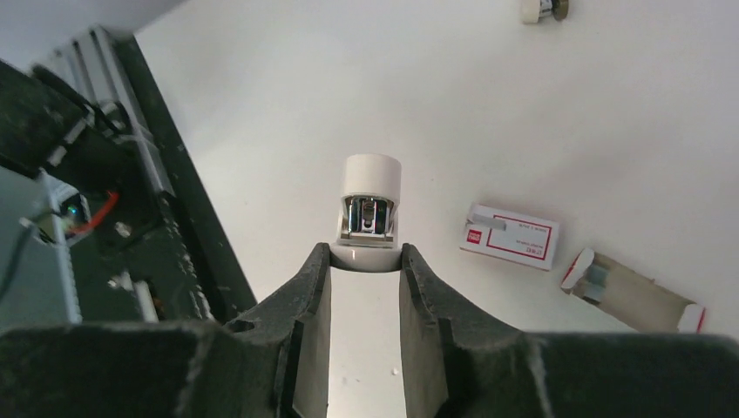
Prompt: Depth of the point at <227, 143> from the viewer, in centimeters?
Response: 41.1 centimeters

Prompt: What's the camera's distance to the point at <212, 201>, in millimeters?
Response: 382 millimeters

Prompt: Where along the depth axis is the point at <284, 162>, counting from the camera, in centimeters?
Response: 38.1 centimeters

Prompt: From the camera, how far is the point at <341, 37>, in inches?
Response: 17.3 inches

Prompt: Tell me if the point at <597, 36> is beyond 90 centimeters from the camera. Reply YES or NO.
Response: NO

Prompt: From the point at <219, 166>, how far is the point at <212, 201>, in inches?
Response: 1.6 inches

